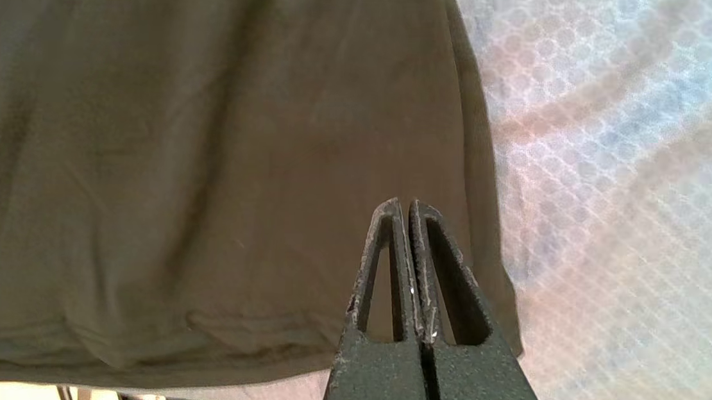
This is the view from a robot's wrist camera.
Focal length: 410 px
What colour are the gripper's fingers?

The gripper's fingers are black.

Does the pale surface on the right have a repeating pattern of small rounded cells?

Yes, it is covered in a repeating pattern of small rounded cells.

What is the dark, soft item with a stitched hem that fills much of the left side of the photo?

It is a piece of fabric, possibly a garment.

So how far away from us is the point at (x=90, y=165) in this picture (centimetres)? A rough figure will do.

About 18 cm

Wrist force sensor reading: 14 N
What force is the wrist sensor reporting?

The wrist sensor is reporting 14 N.

